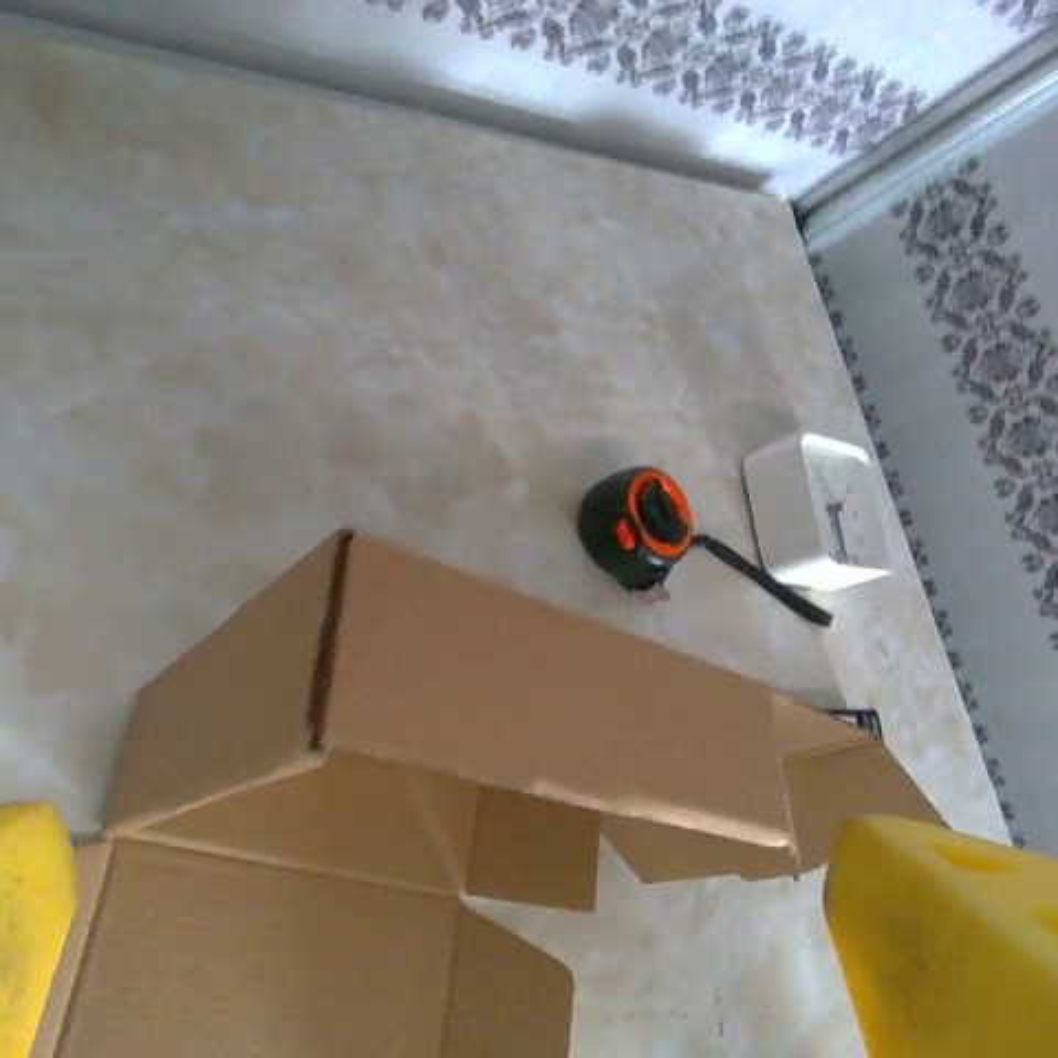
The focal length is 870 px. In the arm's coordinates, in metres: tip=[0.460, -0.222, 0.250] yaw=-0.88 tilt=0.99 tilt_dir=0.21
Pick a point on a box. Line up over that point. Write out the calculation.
Box: at (402, 737)
Going straight down, the gripper lands at: (26, 870)
Gap right in the image ≈ 0.041 m
Gap up in the image ≈ 0.026 m
Image right, in the arm's axes = (cos(yaw), sin(yaw)) = (cos(-0.88), sin(-0.88)) = (0.637, -0.771)
Image up, in the arm's axes = (-sin(yaw), cos(yaw)) = (0.771, 0.637)
Move = gap right × image right + gap up × image up = 0.041 × (0.637, -0.771) + 0.026 × (0.771, 0.637) = (0.046, -0.015) m
Target = tip + move = (0.460, -0.222) + (0.046, -0.015) = (0.506, -0.237) m
Length of the move = √(0.046² + (-0.015)²) = 0.048 m
Lined up already (within 0.02 m)? 0.048 ≥ 0.02, so no
